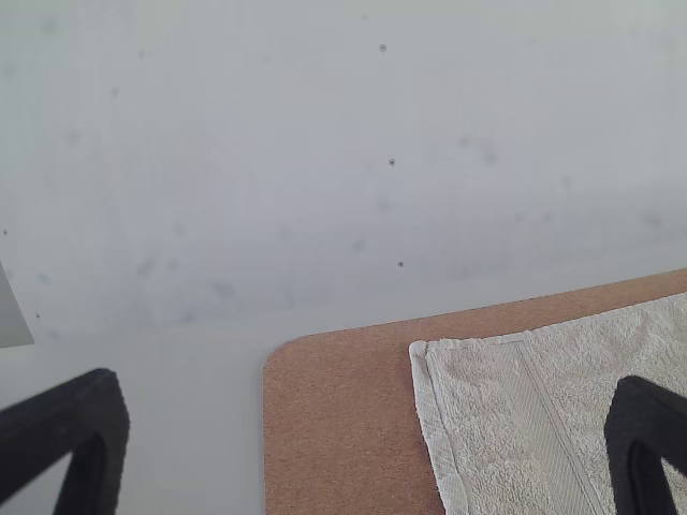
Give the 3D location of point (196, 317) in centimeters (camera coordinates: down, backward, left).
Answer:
(7.0, -81.1, 24.6)

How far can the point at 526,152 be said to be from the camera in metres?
0.748

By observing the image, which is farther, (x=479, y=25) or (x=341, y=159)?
(x=341, y=159)

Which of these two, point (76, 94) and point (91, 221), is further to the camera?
point (91, 221)

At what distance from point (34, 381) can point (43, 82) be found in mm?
397

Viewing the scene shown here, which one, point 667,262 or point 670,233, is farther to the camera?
point 670,233

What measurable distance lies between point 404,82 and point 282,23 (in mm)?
163

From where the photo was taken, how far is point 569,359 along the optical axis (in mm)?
401

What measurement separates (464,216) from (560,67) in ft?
0.801

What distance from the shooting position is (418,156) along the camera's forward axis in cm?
73.2

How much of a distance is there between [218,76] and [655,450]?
661 millimetres

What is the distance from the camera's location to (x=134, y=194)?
0.706 meters

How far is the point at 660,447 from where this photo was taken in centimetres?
7.4

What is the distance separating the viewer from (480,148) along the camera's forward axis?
2.417 feet

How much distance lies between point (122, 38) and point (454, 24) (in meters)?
0.399

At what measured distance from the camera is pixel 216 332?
1.554 feet

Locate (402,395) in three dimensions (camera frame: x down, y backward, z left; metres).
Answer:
(0.086, -0.394, -0.022)

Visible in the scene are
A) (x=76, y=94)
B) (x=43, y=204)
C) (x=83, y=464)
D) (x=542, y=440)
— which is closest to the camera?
(x=83, y=464)

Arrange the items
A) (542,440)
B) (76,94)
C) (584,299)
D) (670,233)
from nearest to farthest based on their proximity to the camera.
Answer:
1. (542,440)
2. (584,299)
3. (76,94)
4. (670,233)

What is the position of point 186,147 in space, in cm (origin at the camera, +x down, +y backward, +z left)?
(-14.8, -68.4, 22.5)

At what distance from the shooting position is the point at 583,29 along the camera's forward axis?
2.177ft

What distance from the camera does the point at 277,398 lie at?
0.400 metres
